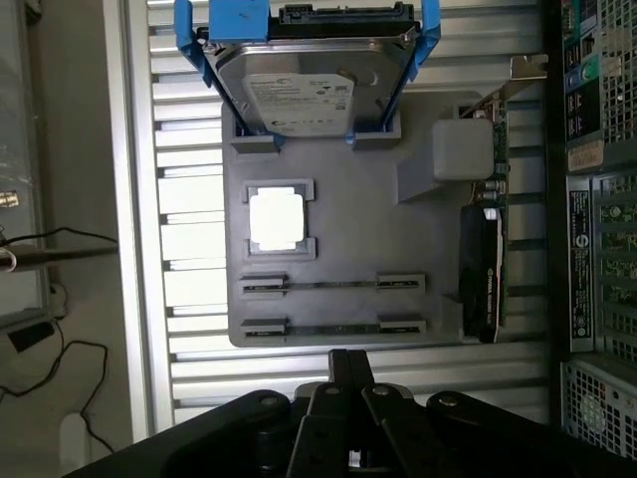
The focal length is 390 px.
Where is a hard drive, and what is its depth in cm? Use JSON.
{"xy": [325, 74], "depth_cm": 20.4}
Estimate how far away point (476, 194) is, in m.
0.278
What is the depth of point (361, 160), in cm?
32.3
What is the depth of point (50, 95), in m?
1.122
